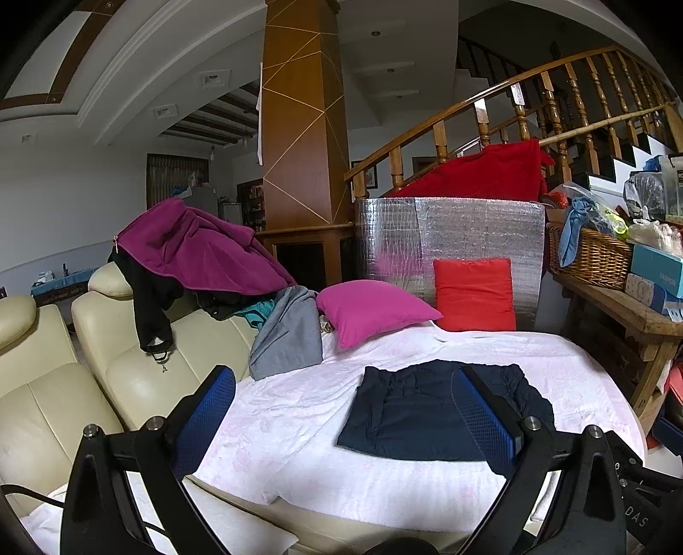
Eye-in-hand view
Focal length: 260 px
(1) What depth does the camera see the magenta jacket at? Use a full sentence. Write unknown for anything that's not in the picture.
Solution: The magenta jacket sits 73.9 centimetres from the camera.
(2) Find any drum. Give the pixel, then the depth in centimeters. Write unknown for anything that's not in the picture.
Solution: unknown
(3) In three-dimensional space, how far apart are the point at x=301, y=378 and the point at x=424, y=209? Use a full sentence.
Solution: The point at x=424, y=209 lies at a distance from the point at x=301, y=378 of about 95.7 centimetres.
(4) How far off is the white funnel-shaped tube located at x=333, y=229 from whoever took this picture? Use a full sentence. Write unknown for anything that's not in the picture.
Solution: unknown
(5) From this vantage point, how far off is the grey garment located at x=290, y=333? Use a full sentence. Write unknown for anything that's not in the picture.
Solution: The camera sees the grey garment located at x=290, y=333 at a depth of 92.9 centimetres.
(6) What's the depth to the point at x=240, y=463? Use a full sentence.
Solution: The point at x=240, y=463 lies at roughly 46.1 centimetres from the camera.
